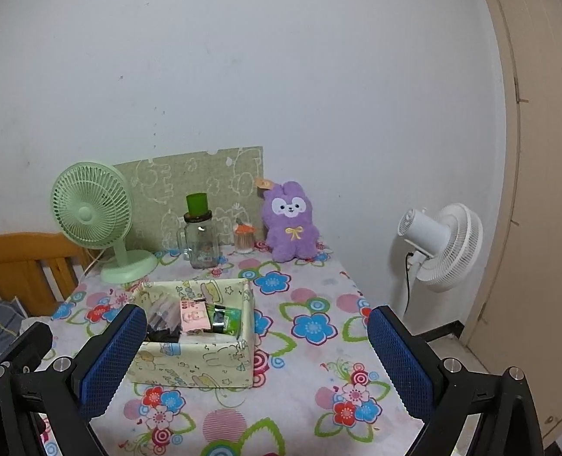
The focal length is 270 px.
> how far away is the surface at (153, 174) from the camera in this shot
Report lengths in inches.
27.2 inches.
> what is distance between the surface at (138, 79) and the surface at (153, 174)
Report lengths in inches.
11.4 inches.
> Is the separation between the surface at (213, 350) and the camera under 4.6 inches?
No.
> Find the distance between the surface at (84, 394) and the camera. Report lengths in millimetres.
51 millimetres.
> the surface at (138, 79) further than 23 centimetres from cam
Yes.
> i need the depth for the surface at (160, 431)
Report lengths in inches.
9.7 inches.
